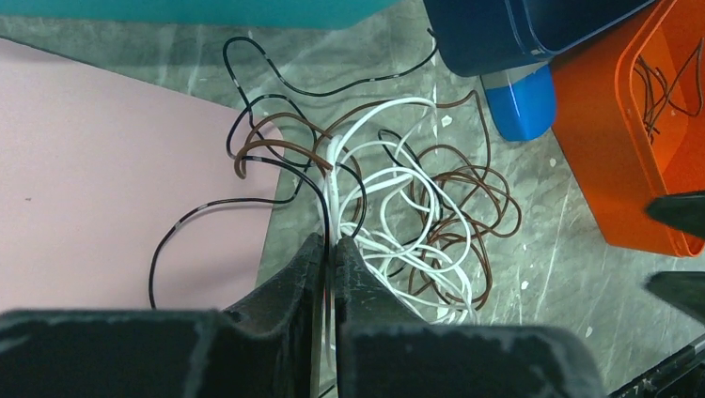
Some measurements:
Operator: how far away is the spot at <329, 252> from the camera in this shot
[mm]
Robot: 122mm
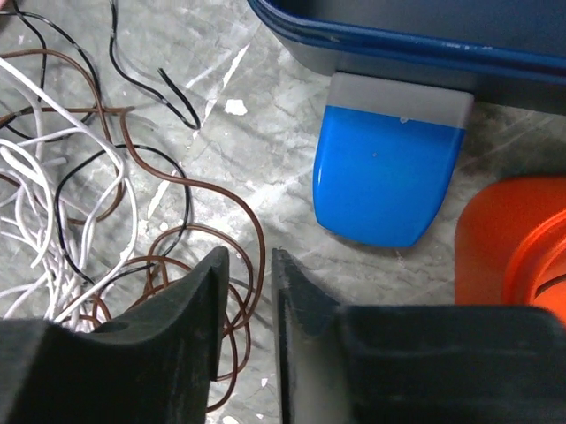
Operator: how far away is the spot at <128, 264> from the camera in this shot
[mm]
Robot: 173mm
